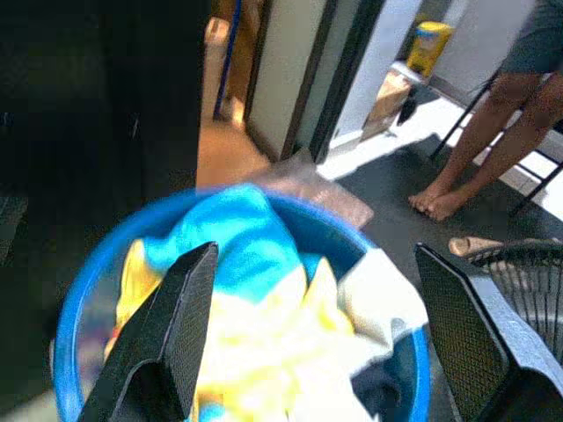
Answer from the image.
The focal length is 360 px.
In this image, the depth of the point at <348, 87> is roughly 111.8cm.
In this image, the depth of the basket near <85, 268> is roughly 29.3cm.
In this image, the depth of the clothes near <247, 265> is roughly 39.1cm.
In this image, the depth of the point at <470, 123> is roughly 124.7cm.
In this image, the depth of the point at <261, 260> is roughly 39.4cm.
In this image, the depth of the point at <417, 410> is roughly 27.1cm.
